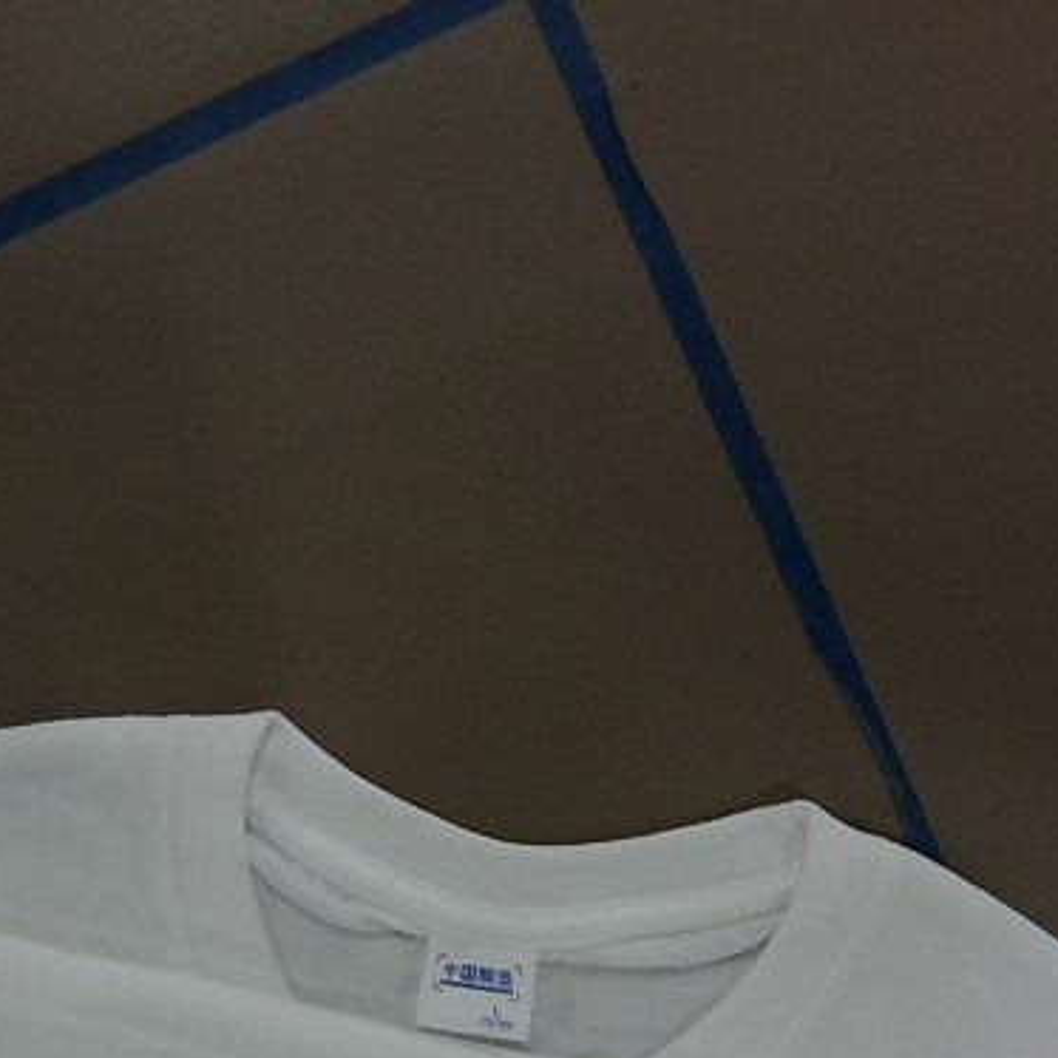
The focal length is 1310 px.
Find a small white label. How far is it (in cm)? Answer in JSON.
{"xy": [472, 985], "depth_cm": 35.3}
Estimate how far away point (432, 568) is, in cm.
34.7
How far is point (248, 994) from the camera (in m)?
0.350
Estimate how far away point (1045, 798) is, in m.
0.358
